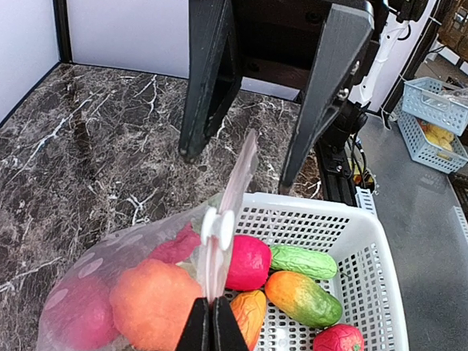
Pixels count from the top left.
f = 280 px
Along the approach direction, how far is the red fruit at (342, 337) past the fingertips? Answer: 89 mm
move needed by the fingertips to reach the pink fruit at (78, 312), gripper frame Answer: left: 100 mm, down: 88 mm, forward: 48 mm
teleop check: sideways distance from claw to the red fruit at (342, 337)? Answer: right: 166 mm
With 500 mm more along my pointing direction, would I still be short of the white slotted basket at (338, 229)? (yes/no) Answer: no
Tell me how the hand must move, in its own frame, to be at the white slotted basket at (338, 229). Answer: right: 192 mm, down: 151 mm, forward: 231 mm
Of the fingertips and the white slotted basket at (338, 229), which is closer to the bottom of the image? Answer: the fingertips
